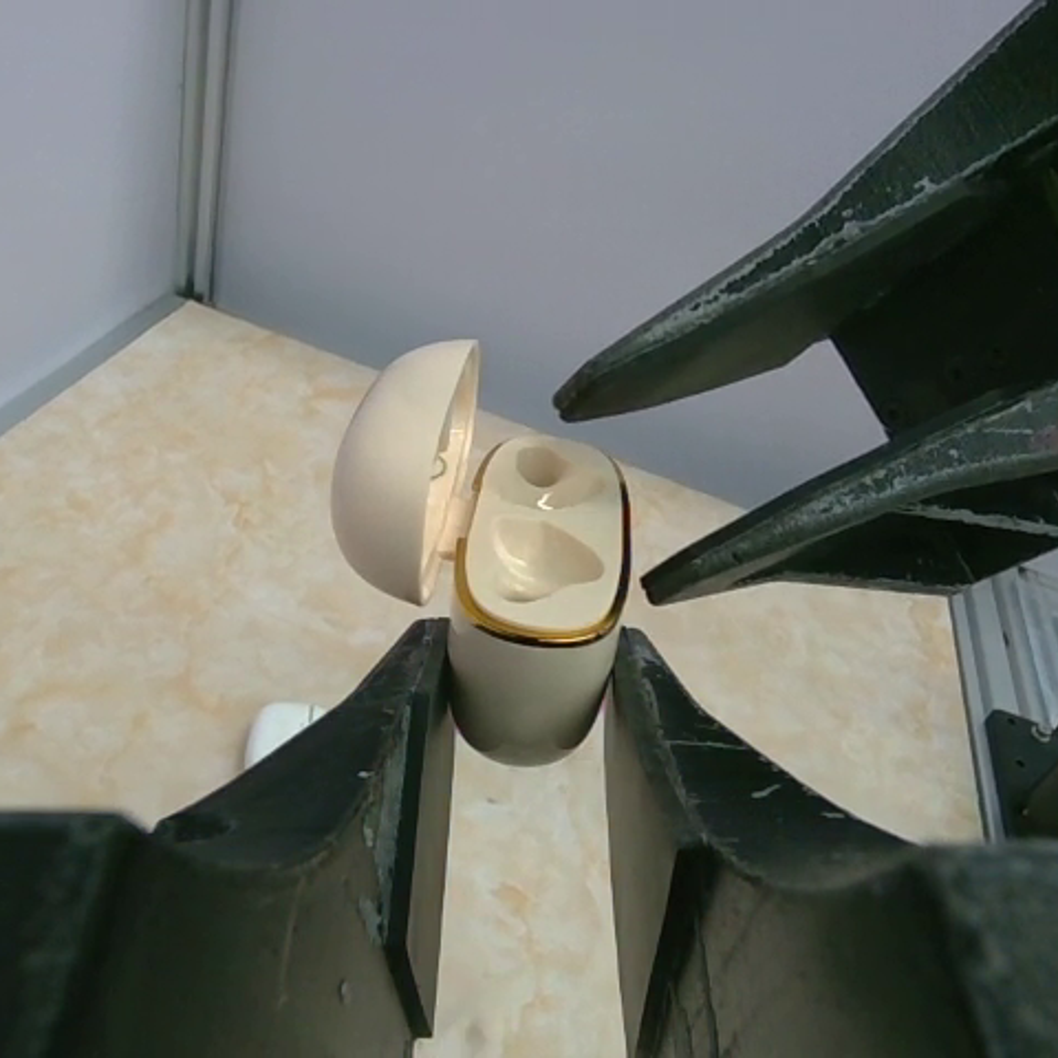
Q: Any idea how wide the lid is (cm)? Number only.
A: 1.6
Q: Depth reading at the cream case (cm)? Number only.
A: 12.8
